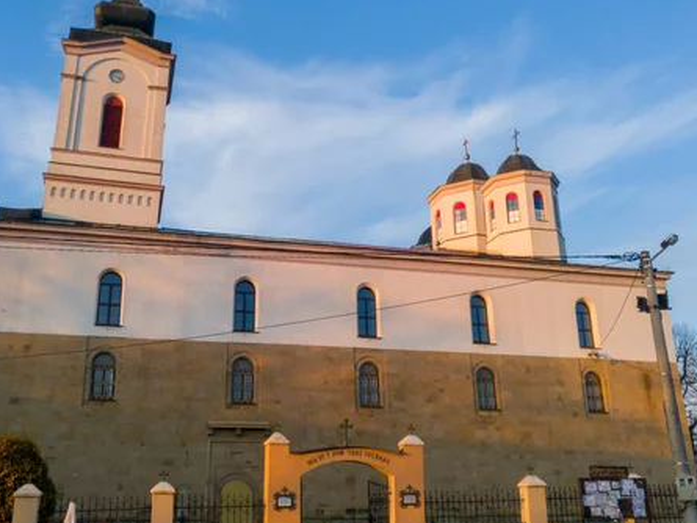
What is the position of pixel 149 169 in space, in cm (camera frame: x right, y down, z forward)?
(-791, -364, 2718)

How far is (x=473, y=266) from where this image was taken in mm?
29001

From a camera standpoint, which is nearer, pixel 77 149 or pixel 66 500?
pixel 66 500

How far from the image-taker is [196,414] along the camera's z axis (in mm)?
23564

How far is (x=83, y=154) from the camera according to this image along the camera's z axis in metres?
26.6

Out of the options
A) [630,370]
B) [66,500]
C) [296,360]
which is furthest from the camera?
[630,370]

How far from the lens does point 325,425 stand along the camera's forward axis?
2504 centimetres

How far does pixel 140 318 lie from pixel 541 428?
1594 cm

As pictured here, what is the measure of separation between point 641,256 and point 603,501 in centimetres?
689

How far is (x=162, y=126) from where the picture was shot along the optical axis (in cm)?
2800

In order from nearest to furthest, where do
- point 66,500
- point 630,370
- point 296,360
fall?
point 66,500, point 296,360, point 630,370

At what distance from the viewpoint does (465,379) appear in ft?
90.0

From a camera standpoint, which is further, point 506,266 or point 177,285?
point 506,266

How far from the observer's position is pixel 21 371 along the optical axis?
2217 centimetres

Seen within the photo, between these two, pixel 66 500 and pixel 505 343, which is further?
pixel 505 343

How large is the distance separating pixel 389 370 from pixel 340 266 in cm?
437

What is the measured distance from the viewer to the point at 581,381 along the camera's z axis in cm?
2903

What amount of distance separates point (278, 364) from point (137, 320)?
5216 millimetres

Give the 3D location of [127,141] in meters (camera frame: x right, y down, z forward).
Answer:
(-8.84, -4.79, 27.33)

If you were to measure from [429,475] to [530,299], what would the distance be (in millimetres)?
8562

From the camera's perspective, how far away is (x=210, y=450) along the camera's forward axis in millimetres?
23364

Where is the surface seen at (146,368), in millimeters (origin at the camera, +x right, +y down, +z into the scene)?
(-6897, 3662, 23478)

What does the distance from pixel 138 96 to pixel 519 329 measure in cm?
1834
